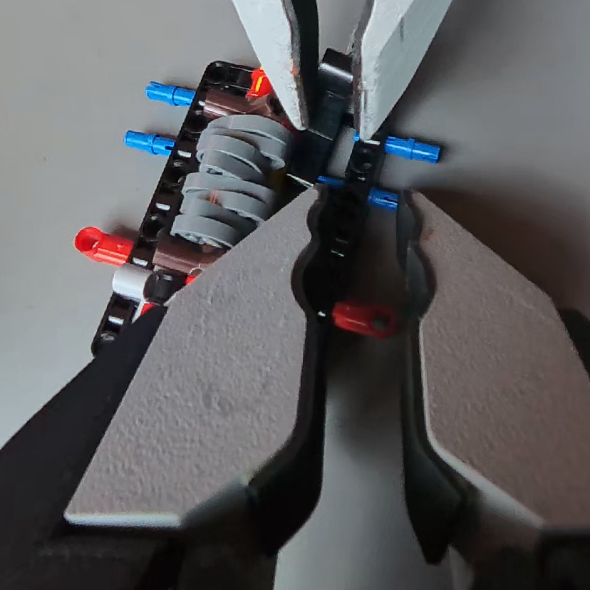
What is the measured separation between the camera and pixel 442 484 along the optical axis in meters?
0.070

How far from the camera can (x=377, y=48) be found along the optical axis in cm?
11.0

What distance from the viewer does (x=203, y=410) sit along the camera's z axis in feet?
0.264

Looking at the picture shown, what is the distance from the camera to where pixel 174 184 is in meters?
0.155

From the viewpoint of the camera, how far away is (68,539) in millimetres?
69

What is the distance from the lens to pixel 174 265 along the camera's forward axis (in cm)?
13.5

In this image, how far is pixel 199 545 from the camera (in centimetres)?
6.8

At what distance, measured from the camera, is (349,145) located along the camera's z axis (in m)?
0.154
